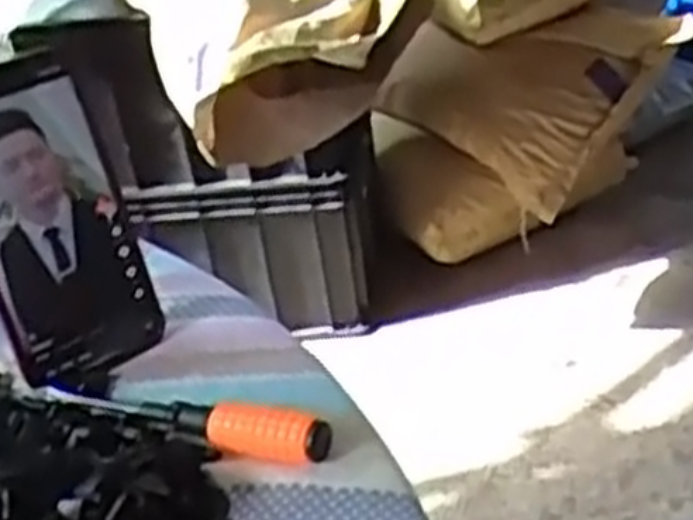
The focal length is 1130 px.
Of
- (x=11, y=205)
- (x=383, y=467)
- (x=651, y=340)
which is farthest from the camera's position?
(x=651, y=340)

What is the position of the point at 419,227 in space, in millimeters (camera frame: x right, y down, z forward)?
(148, -66, 2298)

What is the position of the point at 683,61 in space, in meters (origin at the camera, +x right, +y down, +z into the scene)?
(0.740, -0.437, 2.430)

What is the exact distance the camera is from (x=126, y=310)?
0.601 meters

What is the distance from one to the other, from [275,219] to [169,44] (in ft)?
1.415

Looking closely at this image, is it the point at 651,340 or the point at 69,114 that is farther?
the point at 651,340

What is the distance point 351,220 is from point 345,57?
47.0 cm

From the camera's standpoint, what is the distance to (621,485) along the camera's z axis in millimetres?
1614

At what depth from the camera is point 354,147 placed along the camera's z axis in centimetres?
218.4

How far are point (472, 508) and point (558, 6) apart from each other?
3.820 ft

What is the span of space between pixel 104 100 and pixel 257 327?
142.6 cm

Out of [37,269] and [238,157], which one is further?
[238,157]

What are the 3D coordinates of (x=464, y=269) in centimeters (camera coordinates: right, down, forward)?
(23.8, 2.0, 228.1)

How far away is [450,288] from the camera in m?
2.278

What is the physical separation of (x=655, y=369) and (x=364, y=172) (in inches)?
28.28

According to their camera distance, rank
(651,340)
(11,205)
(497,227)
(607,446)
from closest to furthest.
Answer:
(11,205) < (607,446) < (651,340) < (497,227)

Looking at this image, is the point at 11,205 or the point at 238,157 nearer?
the point at 11,205

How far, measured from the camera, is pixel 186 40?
165.2 centimetres

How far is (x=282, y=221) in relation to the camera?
202.8 centimetres

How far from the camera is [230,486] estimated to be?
494 millimetres

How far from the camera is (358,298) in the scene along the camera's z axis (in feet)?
6.966

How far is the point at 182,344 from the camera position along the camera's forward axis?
598 mm

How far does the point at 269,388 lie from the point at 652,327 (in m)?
1.564
